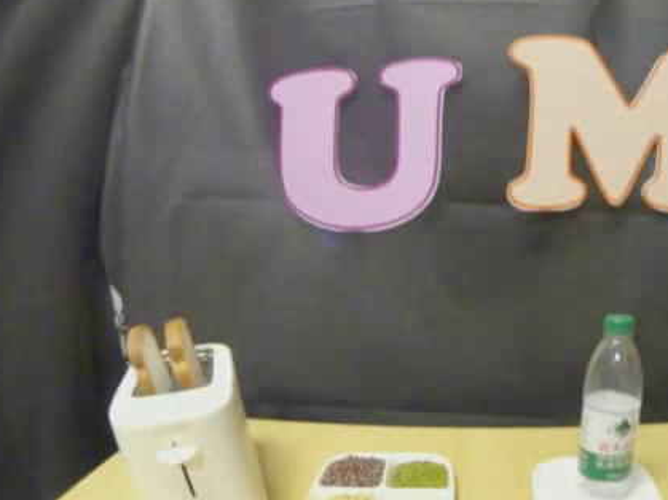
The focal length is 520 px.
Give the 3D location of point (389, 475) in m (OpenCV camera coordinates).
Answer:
(0.047, 0.279, 0.524)

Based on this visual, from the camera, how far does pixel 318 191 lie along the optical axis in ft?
2.620

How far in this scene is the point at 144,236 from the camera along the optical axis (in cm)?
90.9

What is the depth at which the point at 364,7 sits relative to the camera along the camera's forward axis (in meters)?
0.758

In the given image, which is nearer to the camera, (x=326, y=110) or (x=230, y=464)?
(x=230, y=464)

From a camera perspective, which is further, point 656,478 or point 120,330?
point 120,330

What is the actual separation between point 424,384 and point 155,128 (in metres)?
0.693

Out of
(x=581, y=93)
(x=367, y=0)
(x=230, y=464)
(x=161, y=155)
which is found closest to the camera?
(x=230, y=464)

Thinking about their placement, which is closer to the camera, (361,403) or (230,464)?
(230,464)

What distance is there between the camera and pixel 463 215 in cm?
74.2

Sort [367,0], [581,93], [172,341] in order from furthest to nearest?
[367,0]
[581,93]
[172,341]

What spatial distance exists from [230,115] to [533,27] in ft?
1.592

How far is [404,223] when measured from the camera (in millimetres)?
768

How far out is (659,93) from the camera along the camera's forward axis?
63.2 cm

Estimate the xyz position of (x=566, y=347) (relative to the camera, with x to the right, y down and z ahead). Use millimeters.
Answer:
(344, 166, 709)

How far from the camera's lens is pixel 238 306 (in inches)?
34.04

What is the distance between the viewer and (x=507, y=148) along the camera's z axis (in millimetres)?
712

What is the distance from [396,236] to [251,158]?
27.9cm

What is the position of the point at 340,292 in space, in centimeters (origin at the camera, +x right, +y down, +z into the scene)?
(1.0, 7.3, 80.9)

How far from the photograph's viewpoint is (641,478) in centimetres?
45.4

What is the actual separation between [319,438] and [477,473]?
22.9cm

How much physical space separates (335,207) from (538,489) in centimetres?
52.9

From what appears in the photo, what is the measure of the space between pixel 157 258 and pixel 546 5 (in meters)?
0.771
